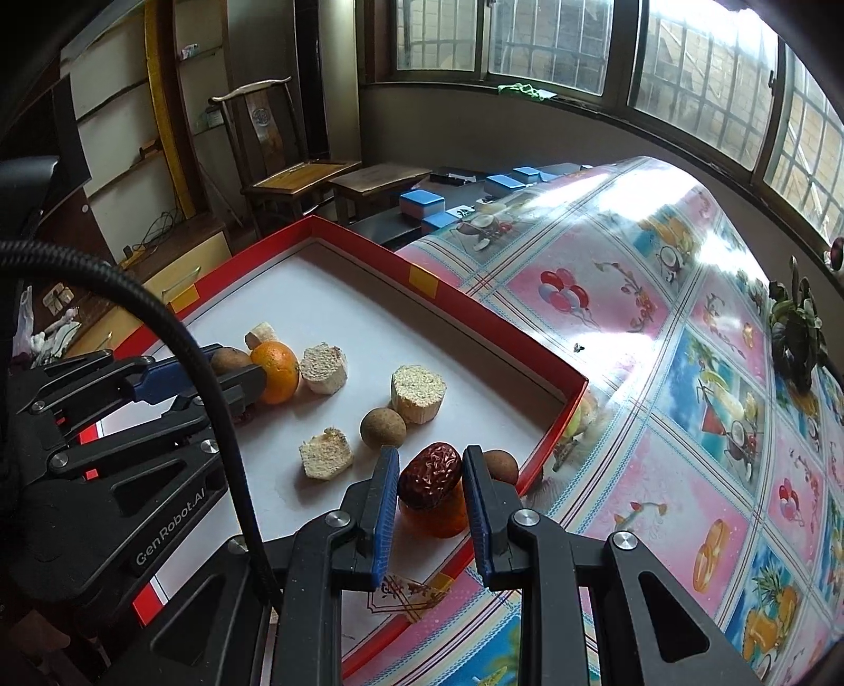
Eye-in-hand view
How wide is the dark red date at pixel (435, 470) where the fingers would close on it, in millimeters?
18 mm
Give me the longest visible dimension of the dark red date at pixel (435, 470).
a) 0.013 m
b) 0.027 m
b
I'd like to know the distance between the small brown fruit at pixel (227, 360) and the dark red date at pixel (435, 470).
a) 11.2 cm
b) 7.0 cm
a
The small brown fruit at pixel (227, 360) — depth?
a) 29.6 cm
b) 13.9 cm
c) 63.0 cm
b
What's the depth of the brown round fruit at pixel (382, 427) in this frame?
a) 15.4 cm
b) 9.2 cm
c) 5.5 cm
a
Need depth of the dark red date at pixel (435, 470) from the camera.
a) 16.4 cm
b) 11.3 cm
b
